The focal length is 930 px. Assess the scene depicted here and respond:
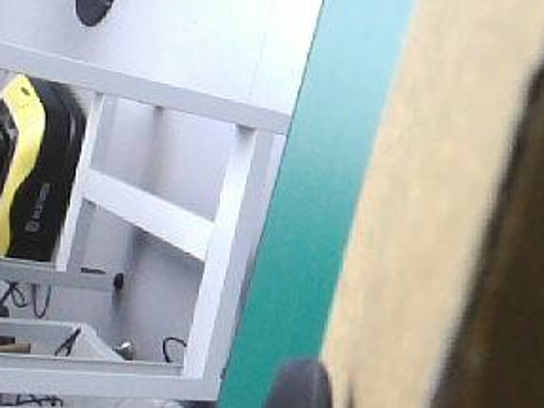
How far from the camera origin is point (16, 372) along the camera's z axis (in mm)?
1603

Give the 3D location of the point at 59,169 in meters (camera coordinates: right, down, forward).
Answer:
(-0.556, -0.091, 2.517)

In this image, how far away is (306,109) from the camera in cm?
47.2

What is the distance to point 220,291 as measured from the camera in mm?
1631

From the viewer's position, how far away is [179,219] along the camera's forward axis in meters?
1.815

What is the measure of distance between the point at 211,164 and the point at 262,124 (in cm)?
47.7

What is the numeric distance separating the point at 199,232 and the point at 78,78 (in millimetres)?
430

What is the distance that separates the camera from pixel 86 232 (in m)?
2.330

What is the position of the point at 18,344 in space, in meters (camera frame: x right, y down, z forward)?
(-0.583, 0.323, 2.230)

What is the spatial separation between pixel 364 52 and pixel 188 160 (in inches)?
65.16

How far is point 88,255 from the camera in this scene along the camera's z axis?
247.3cm

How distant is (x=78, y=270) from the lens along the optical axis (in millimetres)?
2328

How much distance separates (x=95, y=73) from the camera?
141.7 cm

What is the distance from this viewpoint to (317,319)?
0.422m

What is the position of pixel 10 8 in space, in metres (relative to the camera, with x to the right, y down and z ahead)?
(-0.914, -0.689, 3.371)

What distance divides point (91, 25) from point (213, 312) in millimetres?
1277
